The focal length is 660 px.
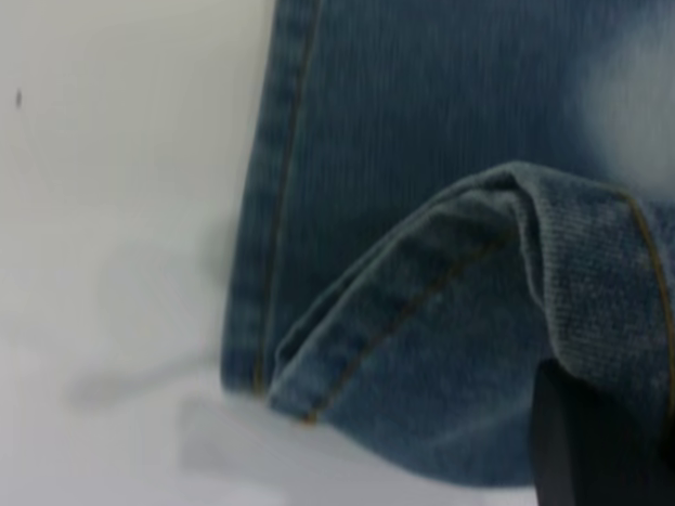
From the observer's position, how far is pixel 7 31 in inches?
9.20

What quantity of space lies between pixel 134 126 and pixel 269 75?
0.165 feet

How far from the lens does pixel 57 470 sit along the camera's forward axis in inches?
8.31

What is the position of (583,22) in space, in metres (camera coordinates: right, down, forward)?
(0.087, -0.082, 0.238)

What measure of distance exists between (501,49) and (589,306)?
14.6cm

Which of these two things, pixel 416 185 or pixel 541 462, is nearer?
pixel 541 462

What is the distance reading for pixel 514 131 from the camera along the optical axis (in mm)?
230

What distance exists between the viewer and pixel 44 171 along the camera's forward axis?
0.226m

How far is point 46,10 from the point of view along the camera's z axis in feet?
0.778

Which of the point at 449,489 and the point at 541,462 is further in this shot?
the point at 449,489

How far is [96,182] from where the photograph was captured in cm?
22.7

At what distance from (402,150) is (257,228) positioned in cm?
5.7

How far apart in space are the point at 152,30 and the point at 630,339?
0.642 feet

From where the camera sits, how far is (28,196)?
224 mm

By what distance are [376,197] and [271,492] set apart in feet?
0.339

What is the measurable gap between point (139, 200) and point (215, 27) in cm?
6.9

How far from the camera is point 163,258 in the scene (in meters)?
0.226

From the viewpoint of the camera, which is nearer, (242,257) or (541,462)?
(541,462)

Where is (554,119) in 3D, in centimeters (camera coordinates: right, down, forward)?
(7.5, -4.6, 23.1)

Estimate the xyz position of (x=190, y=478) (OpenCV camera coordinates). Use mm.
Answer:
(-47, 73, 215)

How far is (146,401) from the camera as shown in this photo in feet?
0.713
